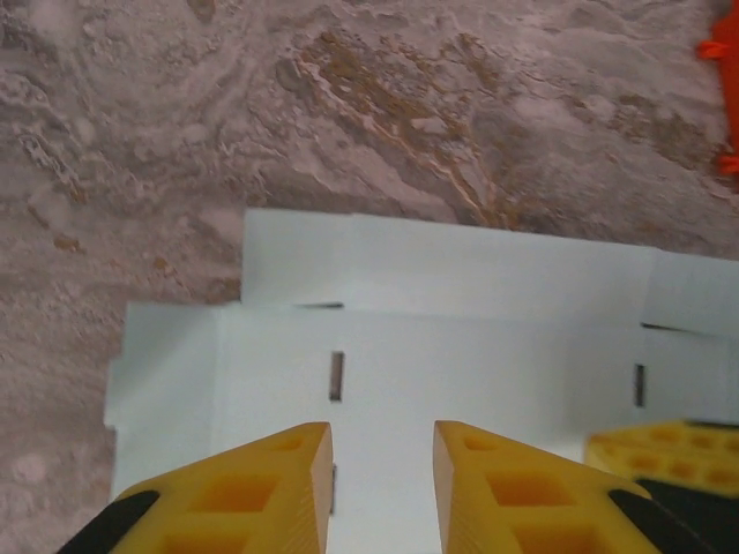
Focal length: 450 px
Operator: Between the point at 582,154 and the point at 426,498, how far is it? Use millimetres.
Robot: 178
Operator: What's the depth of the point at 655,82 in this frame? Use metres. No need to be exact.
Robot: 0.24
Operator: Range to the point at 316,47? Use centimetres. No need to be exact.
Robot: 20
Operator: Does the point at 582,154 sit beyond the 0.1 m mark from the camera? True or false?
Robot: True.
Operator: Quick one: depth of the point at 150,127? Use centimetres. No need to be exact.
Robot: 18
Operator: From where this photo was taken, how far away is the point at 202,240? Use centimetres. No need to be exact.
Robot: 18
